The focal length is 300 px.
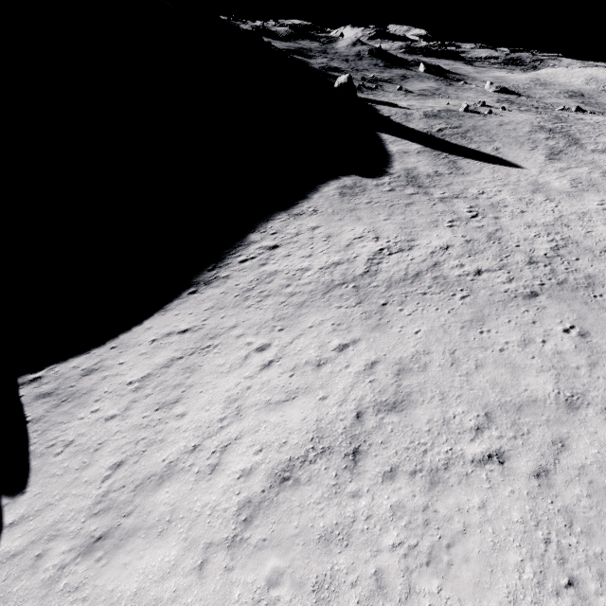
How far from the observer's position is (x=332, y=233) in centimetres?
2119

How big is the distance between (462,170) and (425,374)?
3111 cm

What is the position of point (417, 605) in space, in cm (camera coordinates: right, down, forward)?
(246, 652, 653)

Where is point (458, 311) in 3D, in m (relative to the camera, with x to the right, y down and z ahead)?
(7.30, 0.42, 14.20)

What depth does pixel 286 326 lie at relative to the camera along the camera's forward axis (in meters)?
14.2

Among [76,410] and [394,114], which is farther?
[394,114]

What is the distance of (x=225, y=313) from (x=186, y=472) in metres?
7.60

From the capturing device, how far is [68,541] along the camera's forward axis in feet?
25.7

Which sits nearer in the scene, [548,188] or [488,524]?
[488,524]

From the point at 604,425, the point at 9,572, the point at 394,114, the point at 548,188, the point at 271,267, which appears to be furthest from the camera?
the point at 394,114

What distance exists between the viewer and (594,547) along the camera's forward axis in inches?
280

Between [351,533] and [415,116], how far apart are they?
5750 centimetres

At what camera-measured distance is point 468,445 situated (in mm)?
9211

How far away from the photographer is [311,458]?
365 inches

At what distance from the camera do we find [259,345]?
43.9 feet

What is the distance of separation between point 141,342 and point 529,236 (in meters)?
24.7

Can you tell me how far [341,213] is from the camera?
2358 cm

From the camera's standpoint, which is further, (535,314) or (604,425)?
(535,314)

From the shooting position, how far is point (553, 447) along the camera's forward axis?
9.02 meters

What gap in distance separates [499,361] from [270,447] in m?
9.21

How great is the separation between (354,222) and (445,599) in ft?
65.8

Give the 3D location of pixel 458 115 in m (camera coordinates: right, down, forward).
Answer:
(26.15, -31.56, 50.88)

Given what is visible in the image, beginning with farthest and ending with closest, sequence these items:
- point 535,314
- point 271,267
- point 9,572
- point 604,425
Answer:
point 271,267, point 535,314, point 604,425, point 9,572
